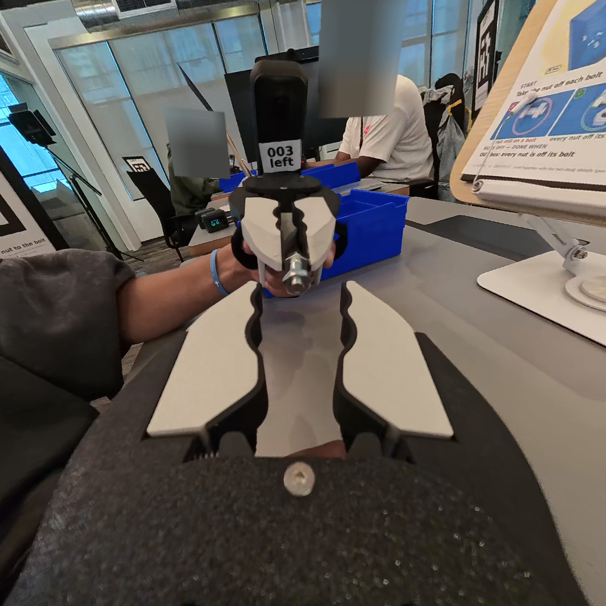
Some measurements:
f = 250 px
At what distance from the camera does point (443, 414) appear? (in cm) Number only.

6.5

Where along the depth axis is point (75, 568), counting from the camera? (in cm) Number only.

3.9

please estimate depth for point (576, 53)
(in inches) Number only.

8.9

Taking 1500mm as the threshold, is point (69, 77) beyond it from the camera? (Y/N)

Y

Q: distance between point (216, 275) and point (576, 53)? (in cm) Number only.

41.6

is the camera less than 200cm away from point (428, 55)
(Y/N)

N

